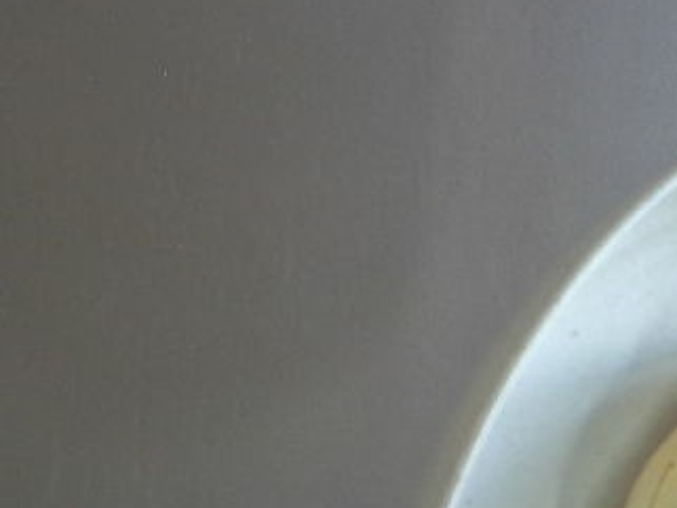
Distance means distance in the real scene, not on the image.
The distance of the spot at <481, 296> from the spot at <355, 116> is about 0.08 metres.
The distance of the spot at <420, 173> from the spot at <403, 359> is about 0.07 metres.
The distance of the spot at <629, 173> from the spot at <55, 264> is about 0.22 metres.
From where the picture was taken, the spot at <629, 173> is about 0.39 metres away.
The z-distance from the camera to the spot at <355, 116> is 0.35 metres.
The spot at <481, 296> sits 0.37 metres from the camera.
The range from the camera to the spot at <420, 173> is 0.36 metres.
